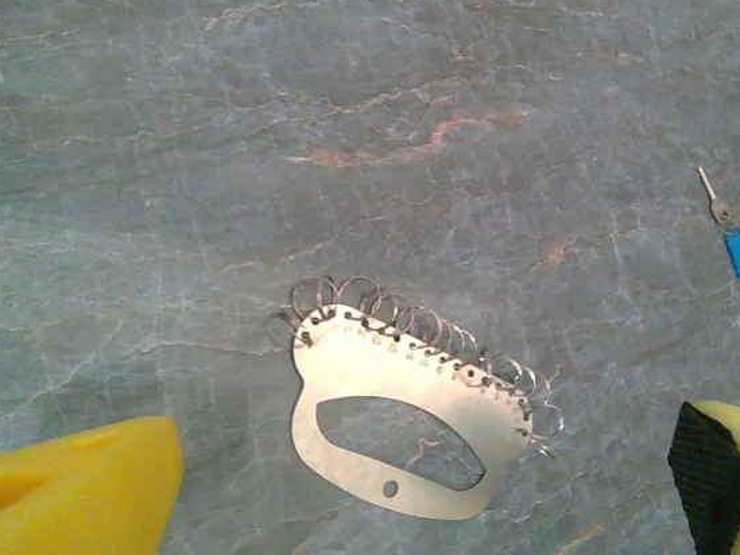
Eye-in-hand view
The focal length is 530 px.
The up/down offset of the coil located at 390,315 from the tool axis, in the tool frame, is 9.4 centimetres down.
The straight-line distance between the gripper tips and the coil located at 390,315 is 19.5 centimetres.
